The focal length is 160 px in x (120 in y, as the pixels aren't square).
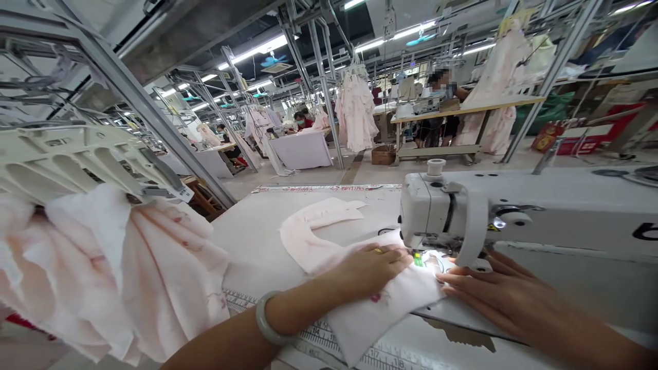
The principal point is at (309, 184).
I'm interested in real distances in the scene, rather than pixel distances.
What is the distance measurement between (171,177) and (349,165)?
8.842 feet

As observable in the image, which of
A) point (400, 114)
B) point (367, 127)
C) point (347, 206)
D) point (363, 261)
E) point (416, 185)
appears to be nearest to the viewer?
point (416, 185)

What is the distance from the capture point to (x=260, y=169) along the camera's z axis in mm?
3604

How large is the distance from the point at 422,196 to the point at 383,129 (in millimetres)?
3662

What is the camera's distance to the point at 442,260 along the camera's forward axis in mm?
279

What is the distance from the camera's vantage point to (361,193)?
0.528 metres

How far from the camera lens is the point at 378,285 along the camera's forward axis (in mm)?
232

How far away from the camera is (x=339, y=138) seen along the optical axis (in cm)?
295.7

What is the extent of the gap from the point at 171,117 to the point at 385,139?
4.415m

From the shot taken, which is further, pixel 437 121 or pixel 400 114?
pixel 437 121

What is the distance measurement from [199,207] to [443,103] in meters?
3.024

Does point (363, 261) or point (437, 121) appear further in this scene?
point (437, 121)

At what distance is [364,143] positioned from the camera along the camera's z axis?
7.134ft

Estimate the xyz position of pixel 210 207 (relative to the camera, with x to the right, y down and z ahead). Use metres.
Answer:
(-0.981, 0.306, 1.591)

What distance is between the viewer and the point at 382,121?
2954mm

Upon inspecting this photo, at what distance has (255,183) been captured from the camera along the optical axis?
3.353 metres

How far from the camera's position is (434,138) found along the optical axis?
2.383 metres

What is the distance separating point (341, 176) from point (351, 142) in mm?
631

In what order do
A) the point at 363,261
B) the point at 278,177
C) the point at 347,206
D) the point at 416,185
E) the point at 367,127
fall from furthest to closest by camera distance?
the point at 278,177 > the point at 367,127 > the point at 347,206 > the point at 363,261 > the point at 416,185

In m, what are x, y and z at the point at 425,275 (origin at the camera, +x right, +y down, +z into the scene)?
(0.188, 0.196, 0.259)

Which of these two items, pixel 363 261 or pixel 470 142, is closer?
pixel 363 261

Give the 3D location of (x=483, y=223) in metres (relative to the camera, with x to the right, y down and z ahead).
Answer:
(0.133, 0.040, 0.122)

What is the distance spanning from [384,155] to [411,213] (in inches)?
90.53
